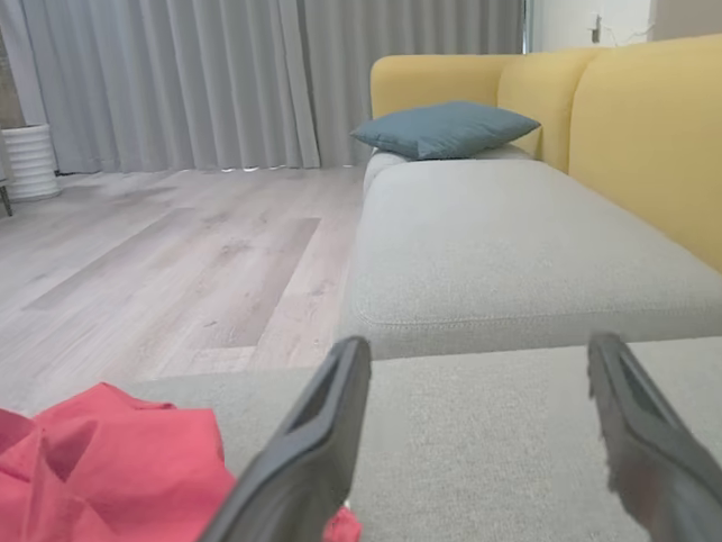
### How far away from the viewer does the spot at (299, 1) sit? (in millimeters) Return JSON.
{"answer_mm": 3567}

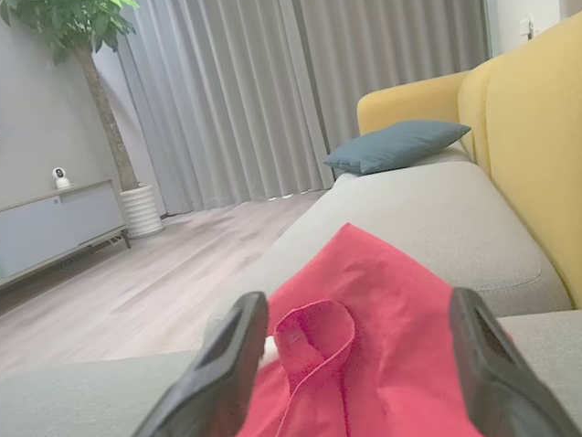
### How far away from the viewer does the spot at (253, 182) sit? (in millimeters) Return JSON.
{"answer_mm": 4125}

